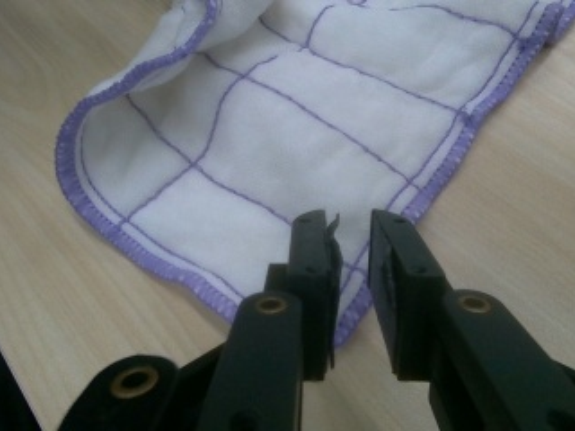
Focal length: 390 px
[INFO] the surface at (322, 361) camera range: 7 centimeters.
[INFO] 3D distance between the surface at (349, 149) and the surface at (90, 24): 17 centimeters.
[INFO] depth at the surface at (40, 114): 20 centimeters.
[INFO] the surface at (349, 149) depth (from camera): 16 centimeters.
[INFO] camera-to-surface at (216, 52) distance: 19 centimeters.
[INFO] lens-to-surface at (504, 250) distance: 13 centimeters.
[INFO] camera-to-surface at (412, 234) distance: 9 centimeters.
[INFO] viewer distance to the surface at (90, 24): 22 centimeters.
